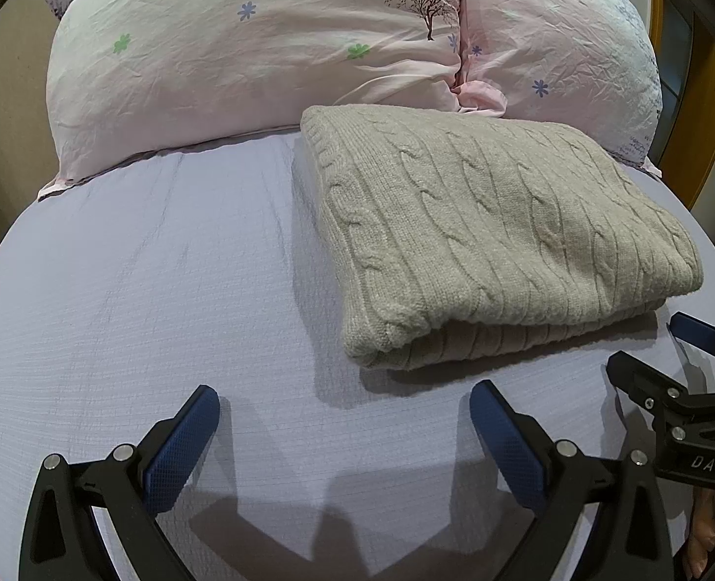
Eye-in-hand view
[INFO] the spot at pixel (510, 438) depth (from camera): 7.2 centimeters
[INFO] camera depth of the spot at pixel (327, 371): 11.1 centimeters
[INFO] the spot at pixel (375, 264) camera distance: 8.9 centimeters
[INFO] line length the spot at pixel (157, 80) to the spot at pixel (510, 438): 35.3 centimeters
